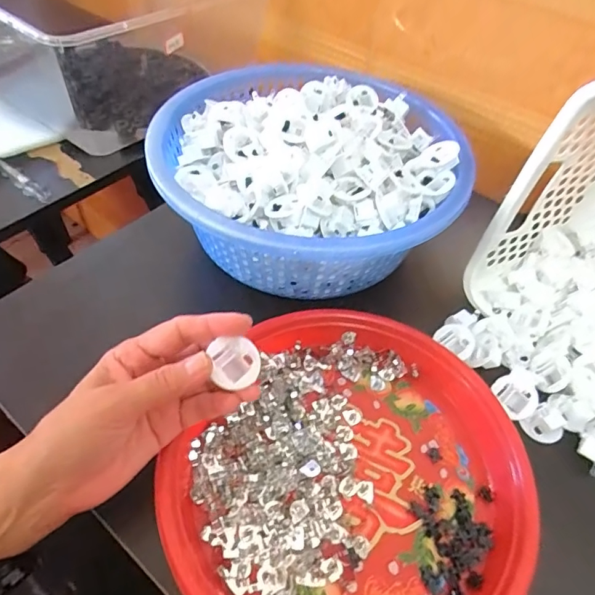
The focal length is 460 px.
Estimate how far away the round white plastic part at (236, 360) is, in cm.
27.7
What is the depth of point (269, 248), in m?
0.381
